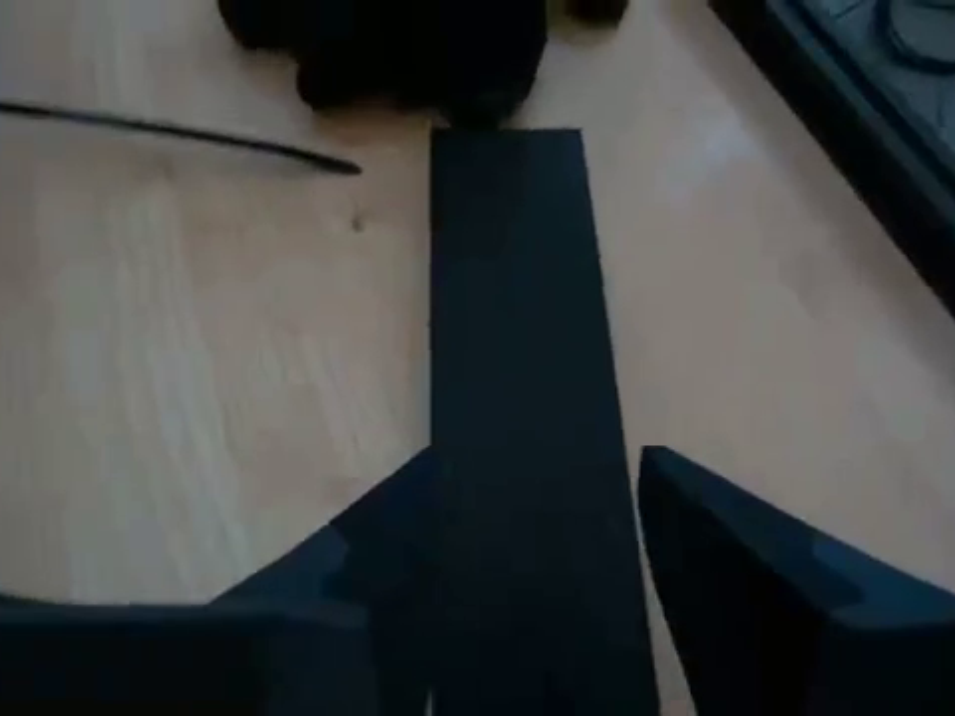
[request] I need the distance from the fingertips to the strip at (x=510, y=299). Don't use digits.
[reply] Nine centimetres
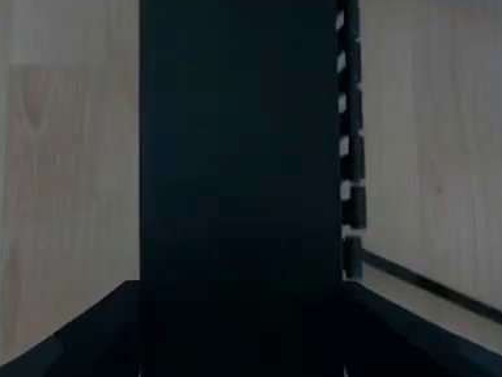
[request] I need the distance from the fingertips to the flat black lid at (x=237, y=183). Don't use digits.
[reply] Three centimetres
